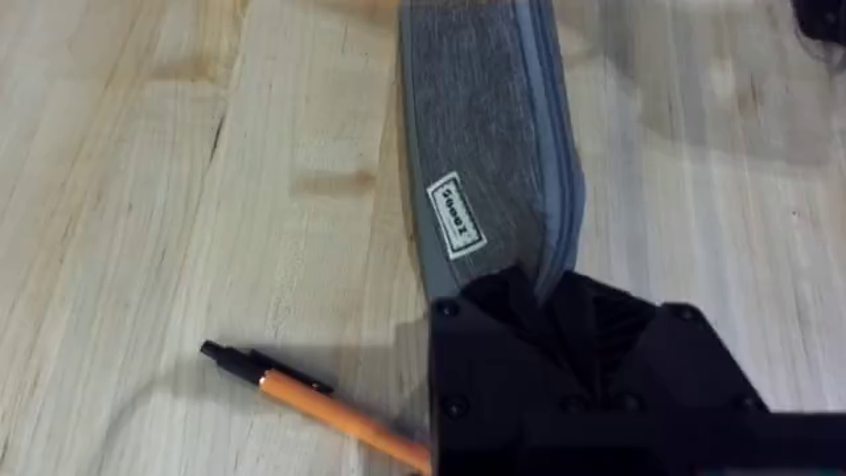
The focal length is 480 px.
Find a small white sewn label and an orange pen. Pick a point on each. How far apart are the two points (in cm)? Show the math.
Small white sewn label: at (465, 238), depth ≈ 22.2 cm
Orange pen: at (286, 384), depth ≈ 22.2 cm
Difference in the image plane ≈ 10.6 cm
Depth difference = 22.2 - 22.2 = 0.0 cm
Distance = sqrt(difference in the image plane^2 + depth difference^2) = sqrt(10.6^2 + 0.0^2) = 10.6 cm
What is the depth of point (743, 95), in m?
0.322
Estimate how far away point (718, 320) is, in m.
0.268
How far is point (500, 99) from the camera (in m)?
0.206
